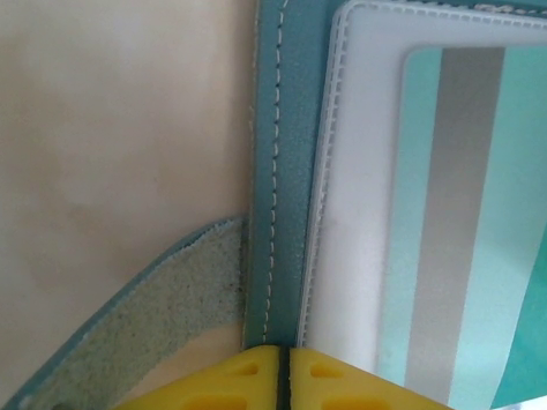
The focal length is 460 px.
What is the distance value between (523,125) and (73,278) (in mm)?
87

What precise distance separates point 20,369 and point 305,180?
0.198ft

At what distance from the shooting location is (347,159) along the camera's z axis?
0.258 ft

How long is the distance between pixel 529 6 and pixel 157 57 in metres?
0.067

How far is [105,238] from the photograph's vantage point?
0.077 m

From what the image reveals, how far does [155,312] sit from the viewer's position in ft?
0.264

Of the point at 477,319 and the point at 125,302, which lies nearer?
the point at 125,302

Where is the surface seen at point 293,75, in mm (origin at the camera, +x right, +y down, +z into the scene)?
(3, -21, 73)

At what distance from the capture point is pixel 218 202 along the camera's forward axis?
0.081m

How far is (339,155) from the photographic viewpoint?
78 mm

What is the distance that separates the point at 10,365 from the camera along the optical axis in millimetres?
80

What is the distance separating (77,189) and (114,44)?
0.024 meters

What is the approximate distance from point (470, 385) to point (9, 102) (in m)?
0.110

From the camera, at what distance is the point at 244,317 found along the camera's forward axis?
0.292ft

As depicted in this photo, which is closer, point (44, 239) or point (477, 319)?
point (44, 239)

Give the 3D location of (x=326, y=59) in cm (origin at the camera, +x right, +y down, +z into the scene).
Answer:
(0.9, -2.4, 7.3)

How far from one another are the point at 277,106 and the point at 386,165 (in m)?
0.022

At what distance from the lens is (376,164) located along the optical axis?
0.263 ft

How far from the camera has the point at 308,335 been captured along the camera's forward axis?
0.293 feet

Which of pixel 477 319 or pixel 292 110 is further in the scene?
pixel 477 319

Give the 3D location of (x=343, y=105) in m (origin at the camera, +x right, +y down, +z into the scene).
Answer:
(0.012, -0.017, 0.076)
